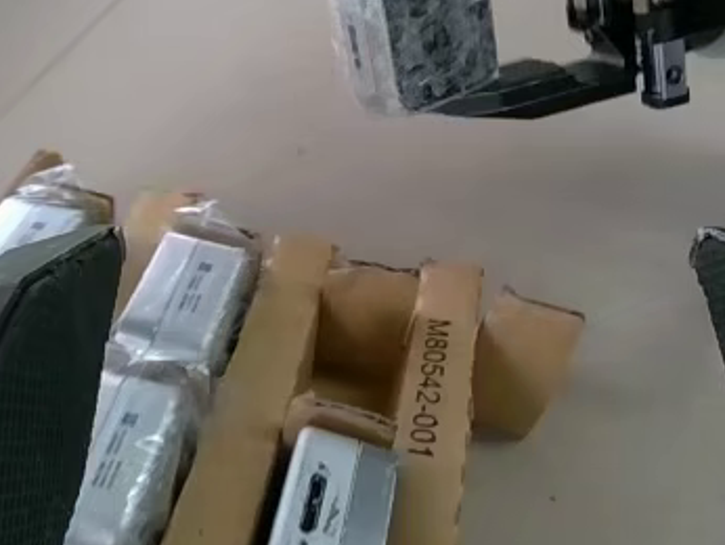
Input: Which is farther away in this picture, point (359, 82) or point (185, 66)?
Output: point (185, 66)
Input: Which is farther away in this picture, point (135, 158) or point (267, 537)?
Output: point (135, 158)
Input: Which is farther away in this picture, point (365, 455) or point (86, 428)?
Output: point (365, 455)
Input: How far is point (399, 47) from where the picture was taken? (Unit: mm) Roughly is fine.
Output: 218
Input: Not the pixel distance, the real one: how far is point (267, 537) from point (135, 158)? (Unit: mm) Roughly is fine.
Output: 176
